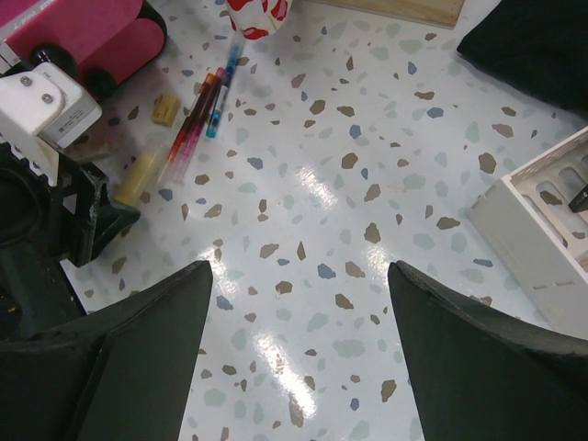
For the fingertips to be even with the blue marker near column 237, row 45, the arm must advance 0.348 meters.
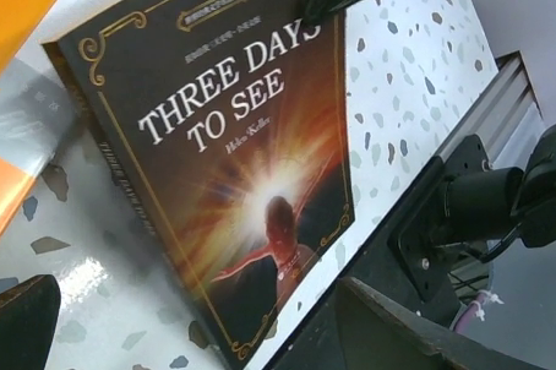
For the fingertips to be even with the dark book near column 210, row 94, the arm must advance 0.101 meters.
